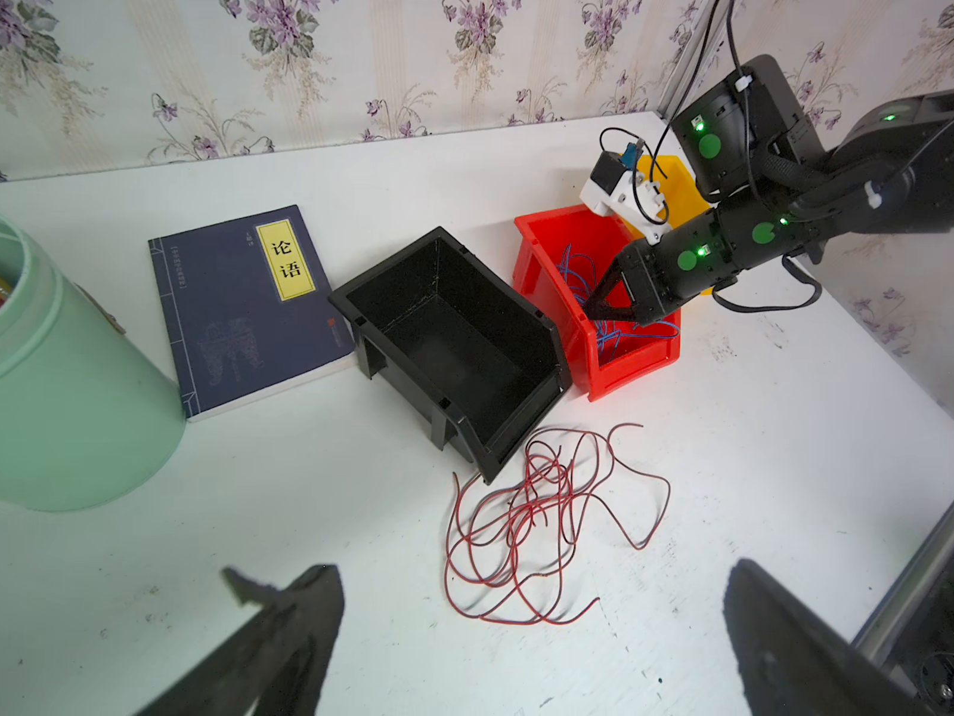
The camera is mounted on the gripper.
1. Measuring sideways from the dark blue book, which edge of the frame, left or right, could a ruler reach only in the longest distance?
Right.
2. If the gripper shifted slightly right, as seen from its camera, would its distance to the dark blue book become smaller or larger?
Larger.
